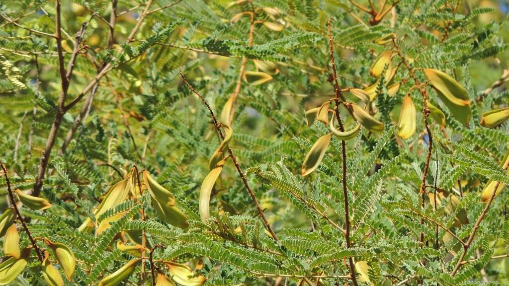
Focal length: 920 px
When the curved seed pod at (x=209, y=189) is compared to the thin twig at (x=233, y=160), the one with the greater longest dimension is the thin twig.
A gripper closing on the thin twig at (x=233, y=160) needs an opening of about 0.3 cm.
